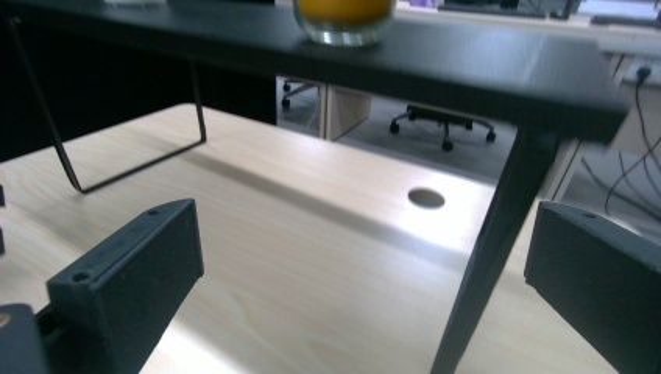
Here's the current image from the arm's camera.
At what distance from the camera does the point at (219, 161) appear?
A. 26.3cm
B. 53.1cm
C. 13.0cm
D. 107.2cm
B.
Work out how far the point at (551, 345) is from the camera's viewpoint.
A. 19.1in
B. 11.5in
B.
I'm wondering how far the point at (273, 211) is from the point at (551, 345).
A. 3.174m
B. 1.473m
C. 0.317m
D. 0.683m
C.
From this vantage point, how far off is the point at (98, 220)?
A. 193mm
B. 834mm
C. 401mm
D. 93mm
C.
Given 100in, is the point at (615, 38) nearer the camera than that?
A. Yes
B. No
A.
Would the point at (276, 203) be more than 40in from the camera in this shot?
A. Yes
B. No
B.
